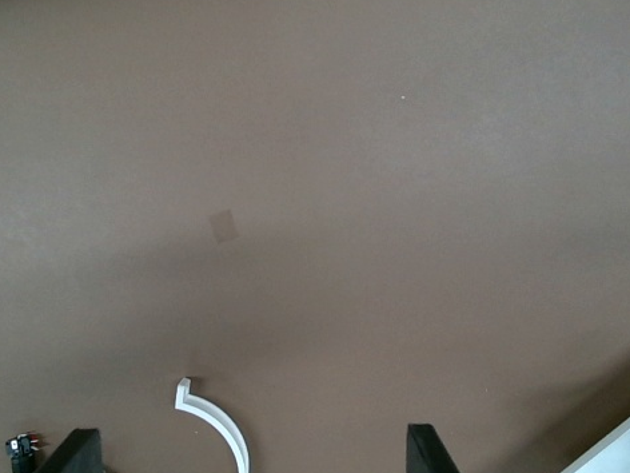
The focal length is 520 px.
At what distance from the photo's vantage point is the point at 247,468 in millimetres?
536

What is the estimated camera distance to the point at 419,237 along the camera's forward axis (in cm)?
51.8

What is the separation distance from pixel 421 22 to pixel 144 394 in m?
0.471

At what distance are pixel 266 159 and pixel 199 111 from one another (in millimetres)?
82

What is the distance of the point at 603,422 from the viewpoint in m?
0.533

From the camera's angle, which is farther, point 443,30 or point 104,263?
point 104,263

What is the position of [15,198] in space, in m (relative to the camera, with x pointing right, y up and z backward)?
(-0.314, 0.040, -0.525)

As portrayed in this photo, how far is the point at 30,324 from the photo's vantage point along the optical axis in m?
0.540

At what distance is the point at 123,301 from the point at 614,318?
497mm

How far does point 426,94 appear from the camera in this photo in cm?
50.3

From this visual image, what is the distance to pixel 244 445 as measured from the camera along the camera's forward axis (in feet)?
1.769

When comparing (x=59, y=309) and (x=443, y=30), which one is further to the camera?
(x=59, y=309)

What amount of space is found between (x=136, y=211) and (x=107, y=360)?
0.538 feet

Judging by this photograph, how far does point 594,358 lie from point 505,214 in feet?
0.564

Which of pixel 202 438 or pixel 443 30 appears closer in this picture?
pixel 443 30

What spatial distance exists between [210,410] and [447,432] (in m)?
0.248

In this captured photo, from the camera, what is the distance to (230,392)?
21.34 inches

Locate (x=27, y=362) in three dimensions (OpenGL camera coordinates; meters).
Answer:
(-0.314, -0.138, -0.545)

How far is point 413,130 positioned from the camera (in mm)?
507

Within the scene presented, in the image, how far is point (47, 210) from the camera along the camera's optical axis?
1.725 ft

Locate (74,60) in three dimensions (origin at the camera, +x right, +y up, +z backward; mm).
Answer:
(-242, 176, -508)
